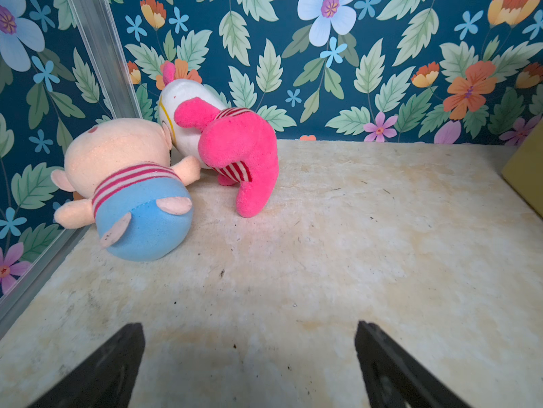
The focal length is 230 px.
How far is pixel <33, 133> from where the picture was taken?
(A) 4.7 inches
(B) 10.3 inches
(B)
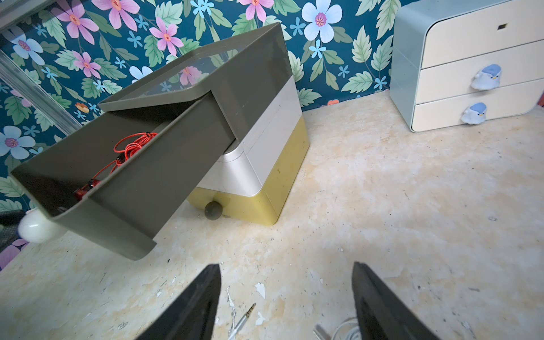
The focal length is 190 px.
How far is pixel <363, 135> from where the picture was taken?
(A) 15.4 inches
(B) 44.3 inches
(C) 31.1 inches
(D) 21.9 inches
(A)
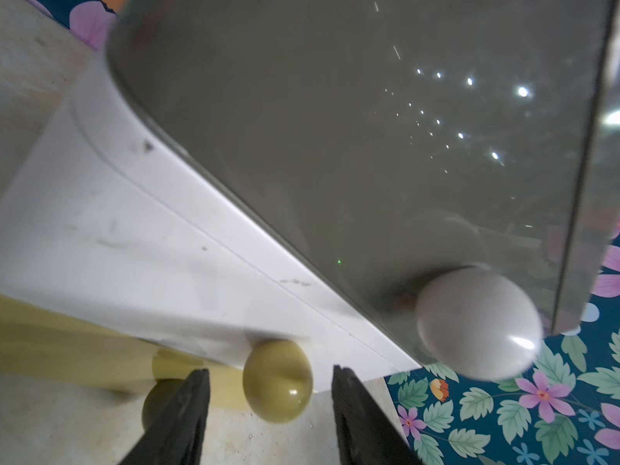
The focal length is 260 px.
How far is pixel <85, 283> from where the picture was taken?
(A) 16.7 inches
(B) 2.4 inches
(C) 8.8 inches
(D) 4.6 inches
(B)
